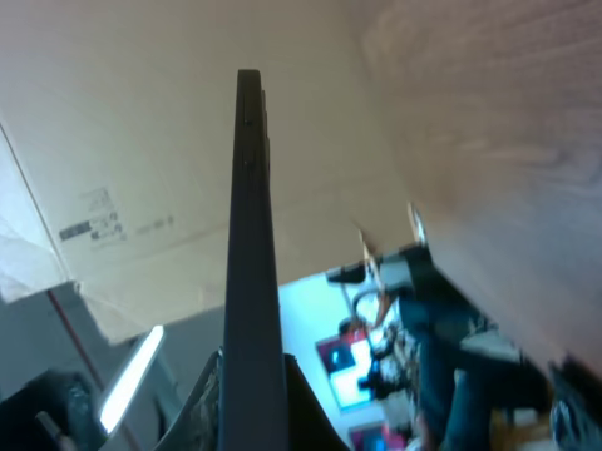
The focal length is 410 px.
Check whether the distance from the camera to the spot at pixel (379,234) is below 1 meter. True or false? True
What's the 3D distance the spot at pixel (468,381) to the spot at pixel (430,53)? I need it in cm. 191.3 centimeters
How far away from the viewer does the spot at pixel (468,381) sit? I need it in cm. 197.0 centimeters
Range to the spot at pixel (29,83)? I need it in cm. 62.3 centimeters
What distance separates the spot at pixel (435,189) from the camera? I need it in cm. 58.2 centimeters
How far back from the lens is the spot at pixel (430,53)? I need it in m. 0.413 meters
